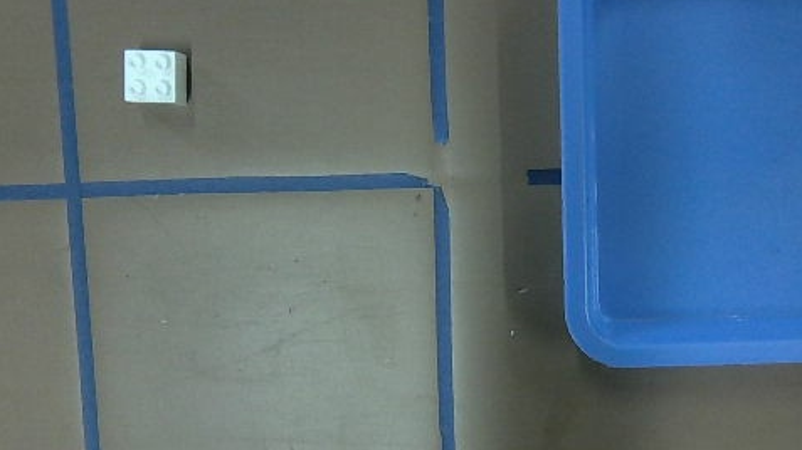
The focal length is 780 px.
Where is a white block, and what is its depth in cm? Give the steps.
Pixel: (157, 73)
Edge pixels: (125, 77), (185, 77)
Apparent size = 185 - 125 = 60 px
Real size ≈ 3.6 cm
Distance = focal length · real size / apparent size = 780 · 3.6 / 60 = 46.8 cm
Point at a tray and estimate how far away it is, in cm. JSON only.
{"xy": [777, 81], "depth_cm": 49.3}
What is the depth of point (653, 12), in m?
0.49
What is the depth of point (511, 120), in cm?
50.1
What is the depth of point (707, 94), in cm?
49.5
